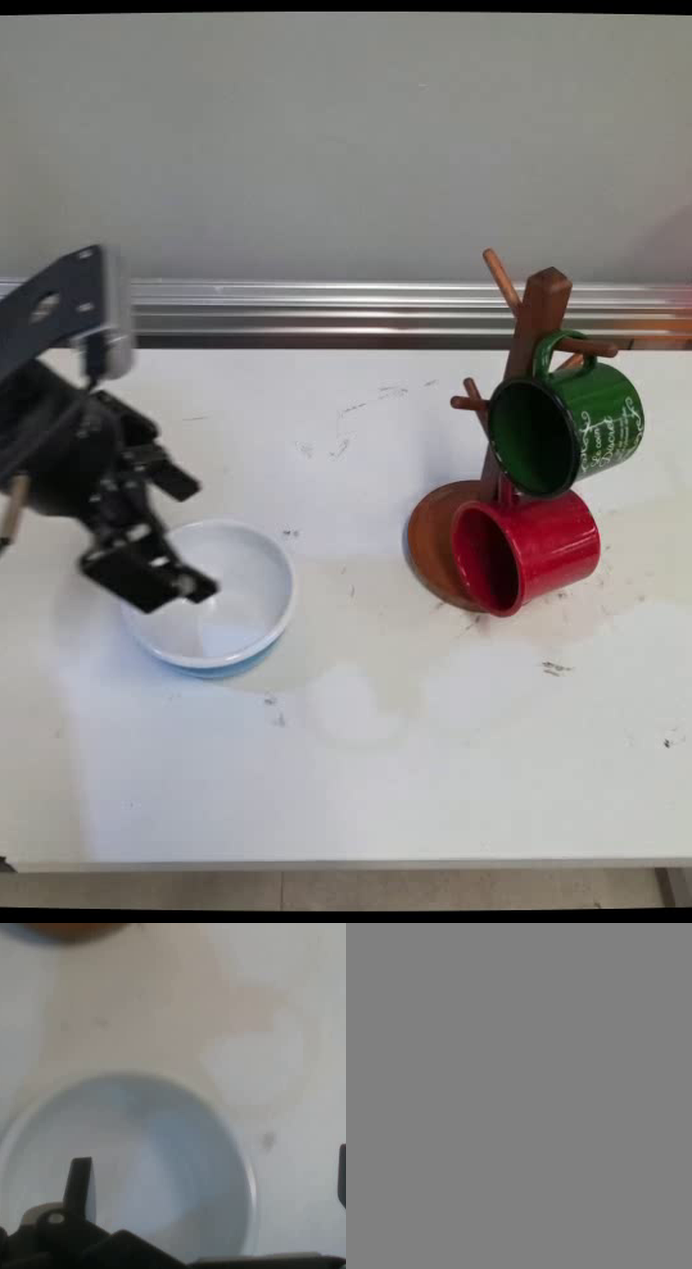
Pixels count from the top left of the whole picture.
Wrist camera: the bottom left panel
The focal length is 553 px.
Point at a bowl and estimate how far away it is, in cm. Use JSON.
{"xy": [139, 1139], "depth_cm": 36.9}
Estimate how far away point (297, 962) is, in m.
0.405
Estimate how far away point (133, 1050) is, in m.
0.388
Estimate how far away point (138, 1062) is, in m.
0.382
